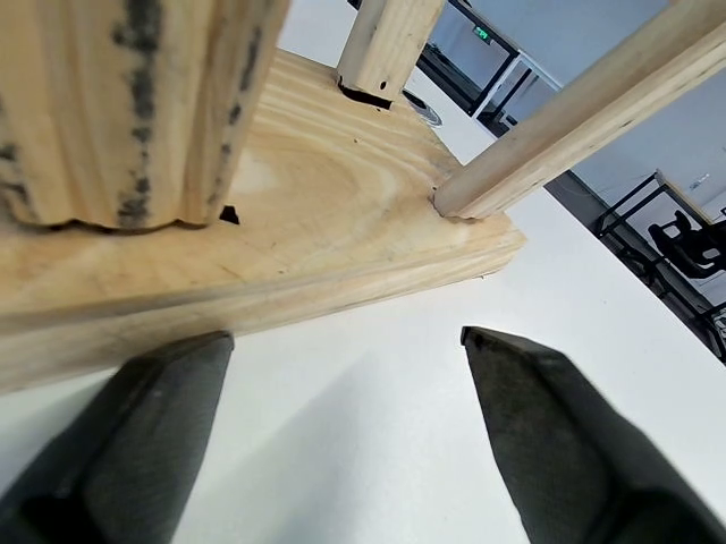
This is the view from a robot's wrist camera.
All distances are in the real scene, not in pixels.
how far the spot at 300,142 from the spot at 348,194
No need to be exact. Answer: Approximately 3 centimetres.
What is the depth value of the spot at 250,440? No need to be exact. Answer: Roughly 10 centimetres.
Q: distance between the spot at 354,367 and the spot at 250,440? No need to be exact. Answer: 4 centimetres
Do you think the spot at 508,160 or the spot at 251,425 is closer to the camera? Answer: The spot at 251,425 is closer to the camera.
Please report the distance between the lens and the spot at 354,367. No need to be exact. Answer: Close to 13 centimetres.
